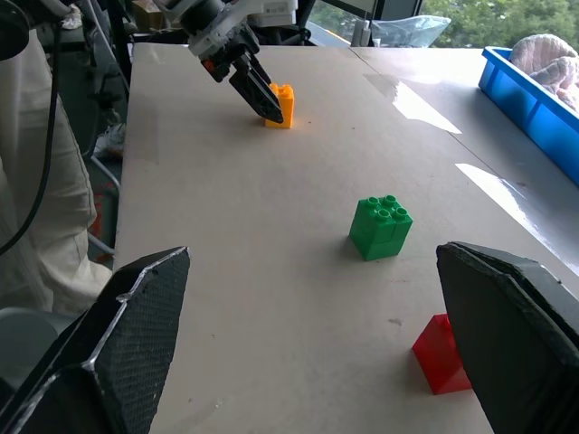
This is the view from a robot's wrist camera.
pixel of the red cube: 440,355
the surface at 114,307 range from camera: 6.5 cm
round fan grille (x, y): can't see any round fan grille
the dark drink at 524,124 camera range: not in view
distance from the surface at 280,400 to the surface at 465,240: 20.5 cm
